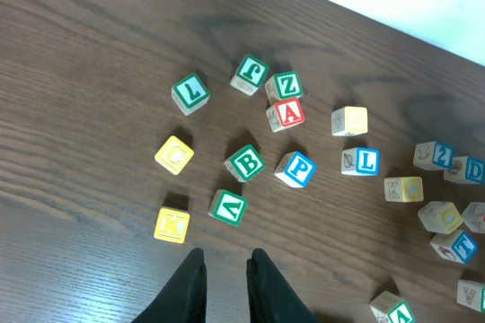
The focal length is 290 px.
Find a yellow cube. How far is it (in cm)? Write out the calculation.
Pixel: (173, 155)
Edge pixels: (164, 167), (183, 142)
Apparent size = √((183 − 164)² + (167 − 142)²) = 31 px
Actual size ≈ 3.2 cm
Distance from the camera = focal length × actual size ÷ apparent size = 290 × 3.2 ÷ 31 = 29.9 cm
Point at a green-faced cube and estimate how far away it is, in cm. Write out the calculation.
Pixel: (189, 92)
Edge pixels: (181, 81), (199, 107)
Apparent size = √((199 − 181)² + (107 − 81)²) = 32 px
Actual size ≈ 3.3 cm
Distance from the camera = focal length × actual size ÷ apparent size = 290 × 3.3 ÷ 32 = 29.9 cm
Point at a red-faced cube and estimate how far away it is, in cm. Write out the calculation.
Pixel: (286, 116)
Edge pixels: (269, 119), (301, 108)
Apparent size = √((301 − 269)² + (119 − 108)²) = 34 px
Actual size ≈ 3.8 cm
Distance from the camera = focal length × actual size ÷ apparent size = 290 × 3.8 ÷ 34 = 32.4 cm
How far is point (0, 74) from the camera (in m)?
0.298
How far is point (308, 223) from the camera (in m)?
0.353
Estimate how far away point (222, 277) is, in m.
0.326
